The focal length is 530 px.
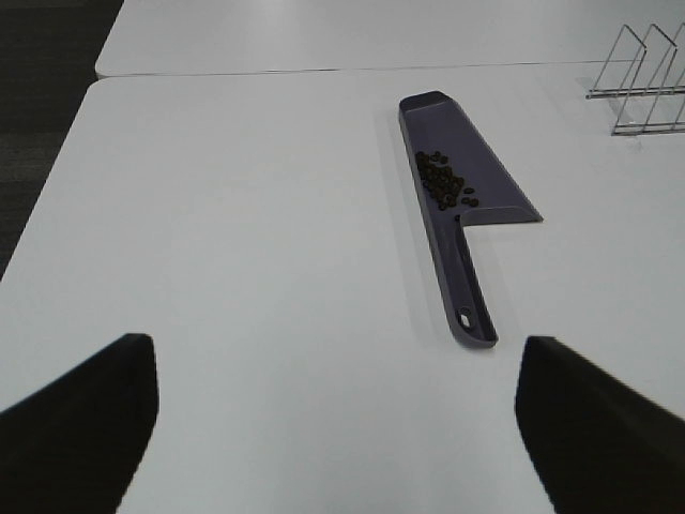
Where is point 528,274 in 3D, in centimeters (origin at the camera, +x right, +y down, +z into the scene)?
(15.7, 3.4, 44.4)

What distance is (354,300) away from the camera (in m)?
0.427

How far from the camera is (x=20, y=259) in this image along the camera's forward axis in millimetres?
453

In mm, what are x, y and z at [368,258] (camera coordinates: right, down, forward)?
(24, 22, 454)

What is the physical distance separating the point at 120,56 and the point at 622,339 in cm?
62.4

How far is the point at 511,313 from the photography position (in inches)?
16.51

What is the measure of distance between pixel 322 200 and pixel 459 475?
10.32 inches

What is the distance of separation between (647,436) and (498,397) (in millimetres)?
314

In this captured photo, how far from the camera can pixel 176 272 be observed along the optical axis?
44.5cm

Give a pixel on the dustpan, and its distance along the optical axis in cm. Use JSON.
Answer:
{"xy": [471, 269], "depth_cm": 43.3}

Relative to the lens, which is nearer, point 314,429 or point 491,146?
point 314,429

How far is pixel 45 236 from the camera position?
1.540 ft

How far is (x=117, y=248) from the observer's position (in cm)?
46.1

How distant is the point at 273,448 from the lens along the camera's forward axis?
351mm

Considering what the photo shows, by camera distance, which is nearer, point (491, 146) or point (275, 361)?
point (275, 361)

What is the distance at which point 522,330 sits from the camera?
409 millimetres

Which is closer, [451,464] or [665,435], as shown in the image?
[665,435]

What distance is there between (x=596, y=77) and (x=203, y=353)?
1.781 feet
